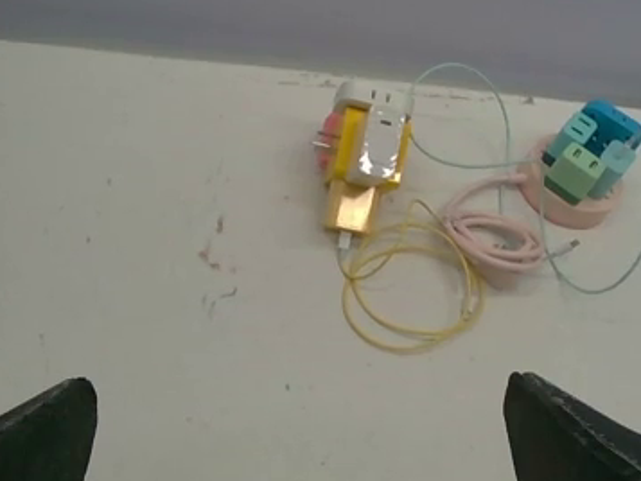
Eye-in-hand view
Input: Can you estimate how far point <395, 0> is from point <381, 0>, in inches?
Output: 0.6 in
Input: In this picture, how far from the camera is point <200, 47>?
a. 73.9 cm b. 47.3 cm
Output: a
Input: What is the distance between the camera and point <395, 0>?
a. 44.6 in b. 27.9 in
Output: b
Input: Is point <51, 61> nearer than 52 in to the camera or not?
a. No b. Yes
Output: b
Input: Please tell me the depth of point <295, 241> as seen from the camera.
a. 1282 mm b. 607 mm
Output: b
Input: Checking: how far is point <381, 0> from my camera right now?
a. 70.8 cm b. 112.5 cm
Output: a
